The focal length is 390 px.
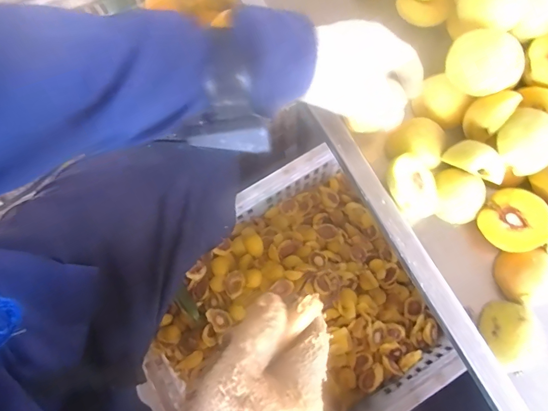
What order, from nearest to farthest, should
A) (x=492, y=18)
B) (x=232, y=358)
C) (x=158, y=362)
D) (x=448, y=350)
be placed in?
(x=232, y=358) < (x=492, y=18) < (x=448, y=350) < (x=158, y=362)

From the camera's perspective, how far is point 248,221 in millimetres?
636

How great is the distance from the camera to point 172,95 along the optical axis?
11.32 inches

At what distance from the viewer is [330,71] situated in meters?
0.343

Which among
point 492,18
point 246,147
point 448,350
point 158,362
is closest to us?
point 246,147

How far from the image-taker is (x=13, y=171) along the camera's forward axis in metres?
0.270

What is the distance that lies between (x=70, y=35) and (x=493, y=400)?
0.430 m

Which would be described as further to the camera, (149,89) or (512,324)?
(512,324)

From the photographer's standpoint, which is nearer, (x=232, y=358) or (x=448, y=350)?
(x=232, y=358)

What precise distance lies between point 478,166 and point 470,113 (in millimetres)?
67

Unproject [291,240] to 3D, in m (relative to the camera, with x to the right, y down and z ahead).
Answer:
(0.028, 0.055, 0.611)

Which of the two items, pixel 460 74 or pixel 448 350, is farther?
pixel 448 350

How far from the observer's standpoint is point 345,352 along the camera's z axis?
1.804ft

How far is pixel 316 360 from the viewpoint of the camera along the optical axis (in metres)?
0.283

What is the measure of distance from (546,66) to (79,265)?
1.696 ft

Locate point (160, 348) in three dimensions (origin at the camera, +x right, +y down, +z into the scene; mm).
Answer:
(-172, 217, 601)

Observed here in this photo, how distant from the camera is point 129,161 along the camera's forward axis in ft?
1.333

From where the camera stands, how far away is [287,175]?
0.569 metres

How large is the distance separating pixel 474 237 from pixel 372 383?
0.889 feet

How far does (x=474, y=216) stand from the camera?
0.398 metres

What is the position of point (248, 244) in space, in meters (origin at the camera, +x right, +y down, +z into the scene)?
(-0.039, 0.062, 0.612)

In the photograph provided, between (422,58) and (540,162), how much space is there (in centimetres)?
19.8

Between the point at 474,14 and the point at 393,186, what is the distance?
19.8 cm
